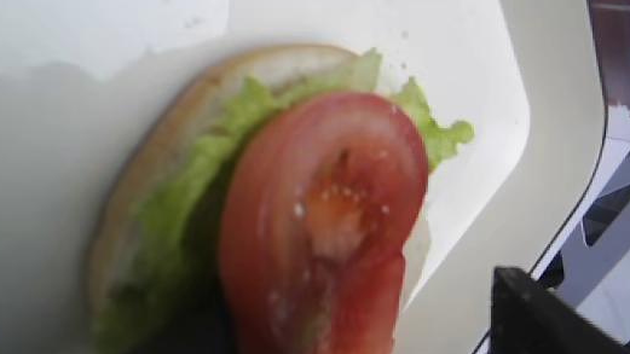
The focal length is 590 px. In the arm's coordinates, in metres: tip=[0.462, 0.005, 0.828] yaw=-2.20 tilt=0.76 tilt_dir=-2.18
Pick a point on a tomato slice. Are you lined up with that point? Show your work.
Tomato slice: at (323, 276)
Going straight down, the gripper lands at: (362, 302)
Error right in the picture ≈ -0.011 m
Error up in the picture ≈ 0.012 m
Picture right, in the arm's axes = (cos(yaw), sin(yaw)) = (cos(-2.20), sin(-2.20)) = (-0.589, -0.808)
Picture up, in the arm's axes = (-sin(yaw), cos(yaw)) = (0.808, -0.589)
Move = error right * picture right + error up * picture up = -0.011 * (-0.589, -0.808) + 0.012 * (0.808, -0.589) = (0.016, 0.002) m
Goal = tip + move = (0.462, 0.005) + (0.016, 0.002) = (0.478, 0.007) m
Length of the move = sqrt(0.016^2 + 0.002^2) = 0.016 m
Lined up (within 0.02 m)? 0.016 < 0.02, so yes
